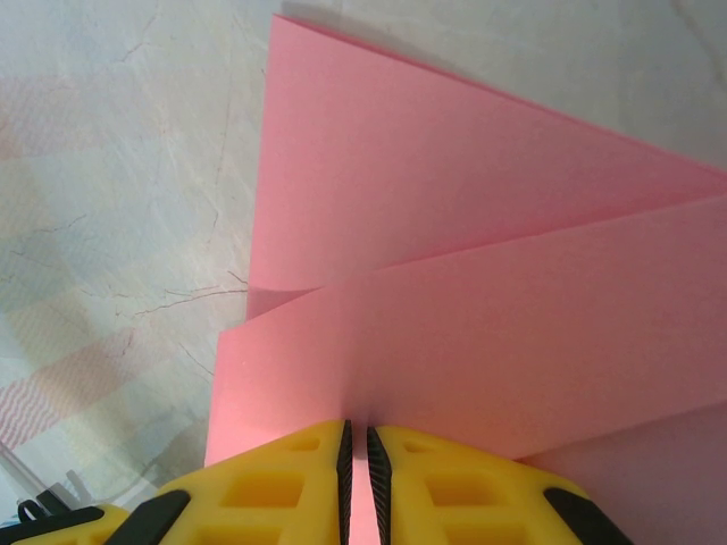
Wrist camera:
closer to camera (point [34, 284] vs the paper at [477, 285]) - the paper at [477, 285]
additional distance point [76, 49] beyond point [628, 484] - 4 cm
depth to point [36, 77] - 11 cm
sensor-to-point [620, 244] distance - 5 cm
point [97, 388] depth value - 19 cm
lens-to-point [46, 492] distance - 41 cm
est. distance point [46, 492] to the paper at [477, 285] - 51 cm
